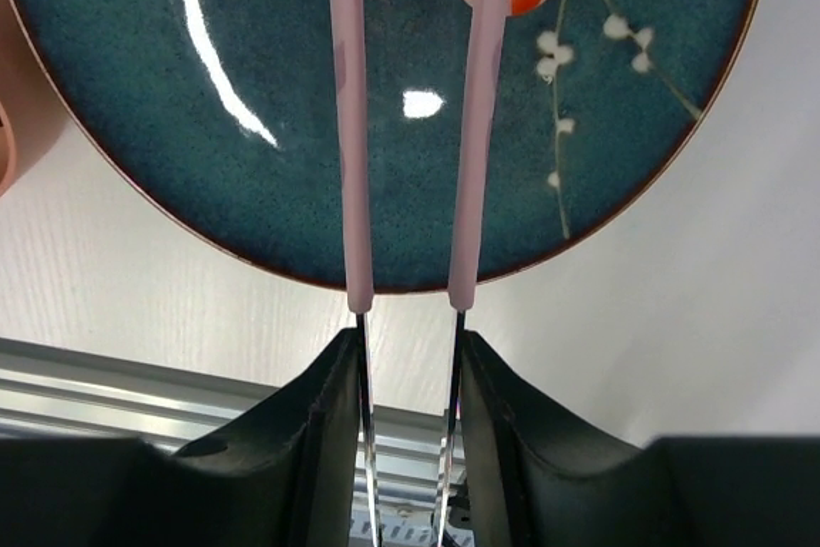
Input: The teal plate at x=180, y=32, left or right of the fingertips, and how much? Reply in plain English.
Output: Laterally, the teal plate lies away from the gripper tips by 7.5 cm left.
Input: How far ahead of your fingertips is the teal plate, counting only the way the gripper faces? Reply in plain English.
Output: Measured along the approach axis, the fingertips are short of the teal plate by 9.4 cm.
